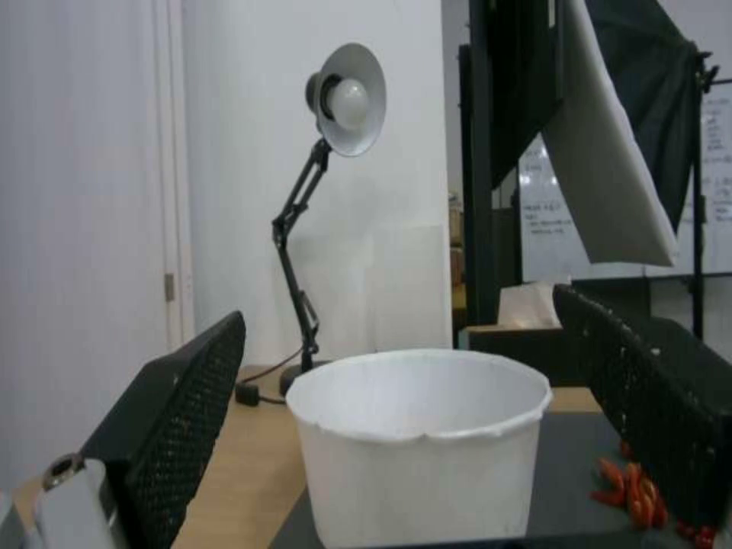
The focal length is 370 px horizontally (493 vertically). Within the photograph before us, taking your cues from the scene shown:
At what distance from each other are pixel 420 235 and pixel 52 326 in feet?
2.339

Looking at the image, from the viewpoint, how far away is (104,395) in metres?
0.678

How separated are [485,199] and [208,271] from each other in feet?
2.295

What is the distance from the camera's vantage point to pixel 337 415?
40.8cm

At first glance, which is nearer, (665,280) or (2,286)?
(2,286)

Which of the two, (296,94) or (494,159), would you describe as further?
(494,159)

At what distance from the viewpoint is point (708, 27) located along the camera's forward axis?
242.5 centimetres

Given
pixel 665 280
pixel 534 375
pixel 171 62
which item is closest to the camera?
pixel 534 375

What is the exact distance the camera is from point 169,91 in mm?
781

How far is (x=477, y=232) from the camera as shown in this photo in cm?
93.6

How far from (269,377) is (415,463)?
60.5 centimetres

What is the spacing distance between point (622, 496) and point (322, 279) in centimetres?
64.3

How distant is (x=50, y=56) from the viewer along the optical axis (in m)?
0.748

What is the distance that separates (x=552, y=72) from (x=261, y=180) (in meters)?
0.652

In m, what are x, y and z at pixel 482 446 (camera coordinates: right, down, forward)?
(0.075, 0.083, 0.241)

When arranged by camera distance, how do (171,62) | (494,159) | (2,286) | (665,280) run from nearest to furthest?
(2,286) → (171,62) → (494,159) → (665,280)

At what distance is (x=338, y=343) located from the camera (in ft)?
2.834

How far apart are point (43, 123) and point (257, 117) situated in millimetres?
411

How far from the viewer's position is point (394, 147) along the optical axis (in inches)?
32.52

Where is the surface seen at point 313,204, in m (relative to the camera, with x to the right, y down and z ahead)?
(-0.123, -0.124, 0.863)

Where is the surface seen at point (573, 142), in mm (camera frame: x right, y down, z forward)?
(585, -283, 1045)

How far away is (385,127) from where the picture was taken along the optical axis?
0.830 m

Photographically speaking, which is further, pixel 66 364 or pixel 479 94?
pixel 479 94
